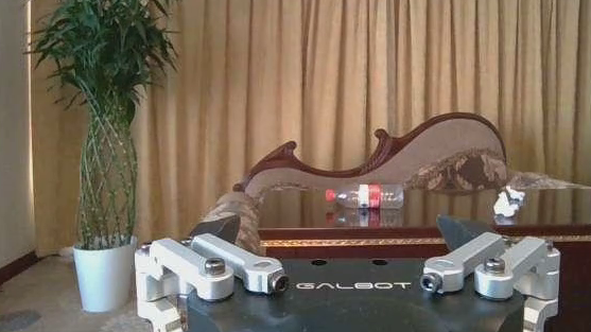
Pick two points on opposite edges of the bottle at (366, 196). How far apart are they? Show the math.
True size ≈ 20.6 cm
Opposite edges: (326, 196), (402, 196)
Size in pixels = 402 - 326 = 76 px
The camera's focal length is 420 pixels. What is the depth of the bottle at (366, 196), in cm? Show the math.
Depth = focal length × true size / size in pixels = 420 × 20.6 / 76 = 113.8 cm
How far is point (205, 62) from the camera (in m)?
3.026
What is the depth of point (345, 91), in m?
3.138
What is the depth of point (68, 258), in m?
2.948
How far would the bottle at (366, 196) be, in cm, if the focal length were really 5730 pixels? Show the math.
Depth = focal length × true size / size in pixels = 5730 × 20.6 / 76 = 1553.1 cm
